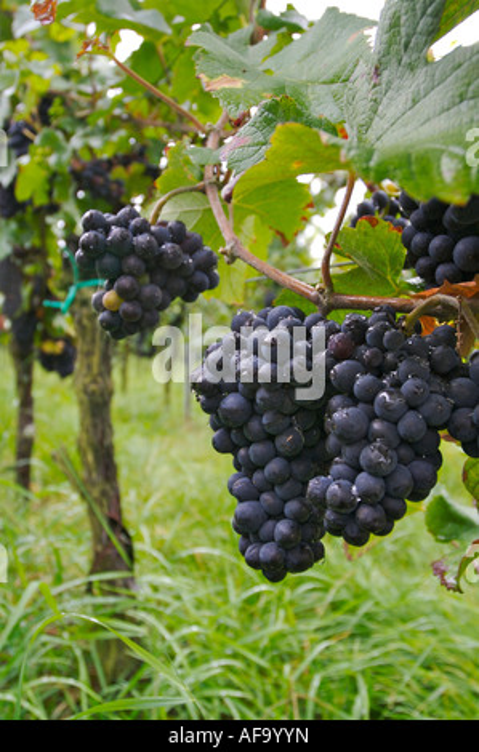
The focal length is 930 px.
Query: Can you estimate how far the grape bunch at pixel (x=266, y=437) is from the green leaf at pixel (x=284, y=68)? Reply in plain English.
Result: That's roughly 200 mm.
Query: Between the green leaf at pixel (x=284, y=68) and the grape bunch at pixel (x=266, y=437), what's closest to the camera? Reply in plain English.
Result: It's the grape bunch.
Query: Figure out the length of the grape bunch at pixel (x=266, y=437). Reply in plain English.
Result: I'd put the grape bunch at pixel (x=266, y=437) at 121 mm.
